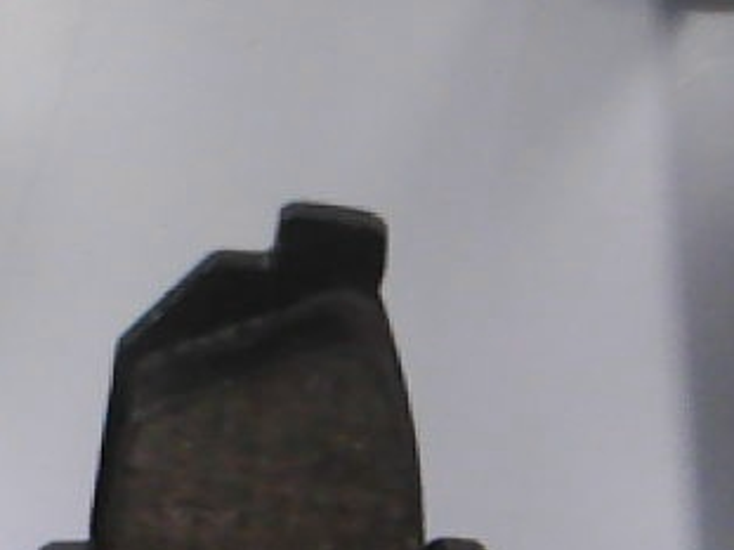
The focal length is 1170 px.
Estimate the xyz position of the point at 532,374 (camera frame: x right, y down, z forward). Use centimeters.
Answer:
(16.9, 10.3, 121.5)

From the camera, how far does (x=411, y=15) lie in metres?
1.490

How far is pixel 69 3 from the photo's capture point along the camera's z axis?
1.480 m

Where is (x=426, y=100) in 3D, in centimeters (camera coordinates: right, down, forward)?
(6.9, -20.8, 141.4)

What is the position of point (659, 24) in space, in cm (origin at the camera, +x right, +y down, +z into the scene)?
(35.7, -30.8, 150.3)

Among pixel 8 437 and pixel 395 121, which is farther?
pixel 395 121

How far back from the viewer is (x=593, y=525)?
1.128 meters

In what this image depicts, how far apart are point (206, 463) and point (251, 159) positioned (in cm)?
125.3

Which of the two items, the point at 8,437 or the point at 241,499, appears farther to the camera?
the point at 8,437

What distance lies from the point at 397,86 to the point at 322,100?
0.093 m

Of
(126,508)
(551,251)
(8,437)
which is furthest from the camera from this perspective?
(551,251)

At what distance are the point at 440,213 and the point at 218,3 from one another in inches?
16.59

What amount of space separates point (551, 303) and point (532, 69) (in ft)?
1.098

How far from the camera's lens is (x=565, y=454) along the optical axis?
116.8 centimetres

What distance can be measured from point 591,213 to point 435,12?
347 millimetres

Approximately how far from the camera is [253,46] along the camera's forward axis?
4.756ft

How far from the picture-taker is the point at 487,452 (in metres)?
1.163

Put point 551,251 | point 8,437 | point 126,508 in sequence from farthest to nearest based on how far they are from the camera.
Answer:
point 551,251 > point 8,437 > point 126,508

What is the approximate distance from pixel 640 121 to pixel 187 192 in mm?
536

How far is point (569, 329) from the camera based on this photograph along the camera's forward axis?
4.096ft

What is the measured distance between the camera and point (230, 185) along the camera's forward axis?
52.25 inches

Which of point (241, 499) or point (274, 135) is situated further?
point (274, 135)

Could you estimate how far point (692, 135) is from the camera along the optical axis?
1.407 meters
